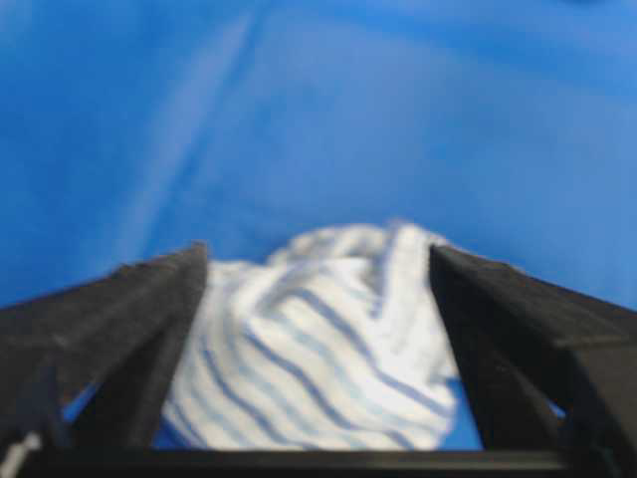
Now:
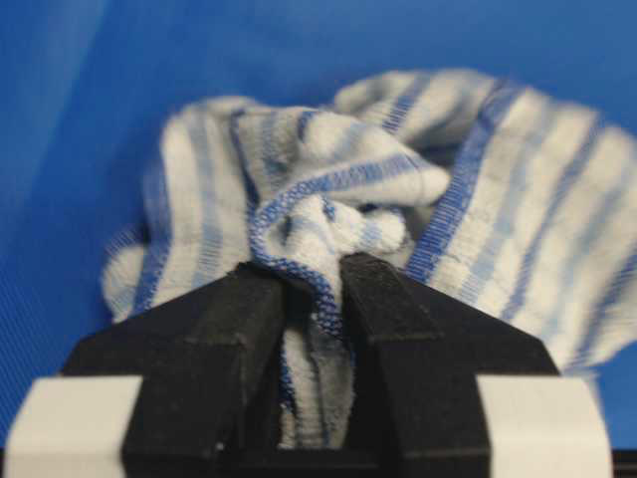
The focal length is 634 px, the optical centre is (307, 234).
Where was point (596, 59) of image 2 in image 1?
[449, 213]
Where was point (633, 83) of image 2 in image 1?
[472, 226]
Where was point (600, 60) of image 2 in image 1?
[452, 214]
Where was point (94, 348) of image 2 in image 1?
on the gripper
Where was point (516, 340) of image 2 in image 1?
on the gripper
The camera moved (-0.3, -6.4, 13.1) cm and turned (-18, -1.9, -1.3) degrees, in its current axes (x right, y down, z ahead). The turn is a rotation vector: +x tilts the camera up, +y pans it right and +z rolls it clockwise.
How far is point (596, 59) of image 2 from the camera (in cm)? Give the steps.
In image 1: (449, 213)
Lens distortion: small
With the camera's turn undone = (449, 213) rotated by (18, 1.9, 1.3) degrees = (484, 7)
Disparity in x = 484 - 596 = -112 px
Pixels from centre = 484 - 307 = 177 px
Depth = (focal length × move right - pixels from centre × move ahead) / disparity = (634 × (-0.3) - 177 × 13.1) / (-112) = (-190.2 - 2318.7) / (-112) = -2508.9 / (-112) = 22.4 cm
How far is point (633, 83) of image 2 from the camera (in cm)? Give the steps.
In image 1: (472, 226)
Lens distortion: small
With the camera's turn undone = (472, 226) rotated by (18, 1.9, 1.3) degrees = (507, 22)
Disparity in x = 507 - 633 = -126 px
Pixels from centre = 507 - 307 = 200 px
Depth = (focal length × move right - pixels from centre × move ahead) / disparity = (634 × (-0.3) - 200 × 13.1) / (-126) = (-190.2 - 2620) / (-126) = -2810.2 / (-126) = 22.3 cm
